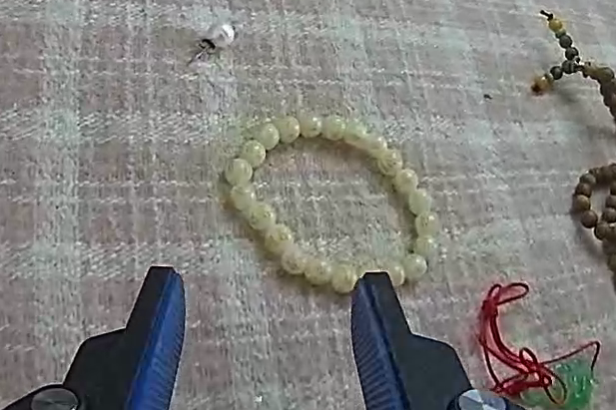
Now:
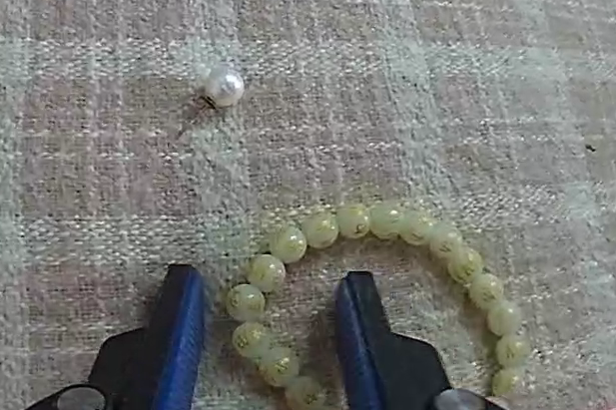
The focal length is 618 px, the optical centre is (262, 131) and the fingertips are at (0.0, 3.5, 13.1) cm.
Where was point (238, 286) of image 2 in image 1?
[233, 159]
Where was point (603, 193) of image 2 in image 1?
[499, 129]
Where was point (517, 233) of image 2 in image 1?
[430, 147]
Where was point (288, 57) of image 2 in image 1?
[263, 22]
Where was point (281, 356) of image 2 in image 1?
[262, 208]
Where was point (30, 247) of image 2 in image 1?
[83, 132]
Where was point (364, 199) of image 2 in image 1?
[317, 114]
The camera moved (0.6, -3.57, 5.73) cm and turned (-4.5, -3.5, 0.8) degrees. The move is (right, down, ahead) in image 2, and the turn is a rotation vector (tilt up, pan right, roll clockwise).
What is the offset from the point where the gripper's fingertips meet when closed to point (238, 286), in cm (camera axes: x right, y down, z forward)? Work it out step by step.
In image 1: (233, 159)
Lens distortion: small
With the camera's turn undone = (233, 159) rotated by (4.5, 3.5, -0.8) degrees = (271, 111)
Disparity in y = 111 - 286 = -175 px
Pixels from centre = 111 - 131 = -20 px
Depth = (focal length · move down - pixels from centre · move ahead) / disparity = (618 · (-3.57) - (-20) · 5.73) / (-175) = (-2206.26 - (-114.6)) / (-175) = -2091.66 / (-175) = 12.0 cm
Right of the camera = (x - centre x) · depth / focal length = (238 - 262) · 12.0 / 618 = -0.5 cm
Down from the camera = (y - centre y) · depth / focal length = (286 - 131) · 12.0 / 618 = 3.0 cm
Offset = (right, down, depth) - fingertips = (-0.5, 3.0, 12.0) - (0.0, 3.5, 13.1) = (-0.5, -0.5, -1.1) cm
Is that point where the fingertips would close? yes
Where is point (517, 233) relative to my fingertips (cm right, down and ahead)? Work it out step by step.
In image 1: (430, 147)
Lens distortion: large, but it mostly cancels out here
With the camera's turn undone = (430, 147) rotated by (4.5, 3.5, -0.8) degrees = (471, 96)
Disparity in y = 96 - 233 = -137 px
Pixels from centre = 96 - 131 = -35 px
Depth = (focal length · move down - pixels from centre · move ahead) / disparity = (618 · (-3.57) - (-35) · 5.73) / (-137) = (-2206.26 - (-200.55)) / (-137) = -2005.71 / (-137) = 14.6 cm
Right of the camera ≈ 6.5 cm
Down from the camera ≈ 2.6 cm
Offset = (right, down, depth) - fingertips = (6.5, 2.6, 14.6) - (0.0, 3.5, 13.1) = (6.5, -0.9, 1.5) cm
Is that point where the fingertips would close? no
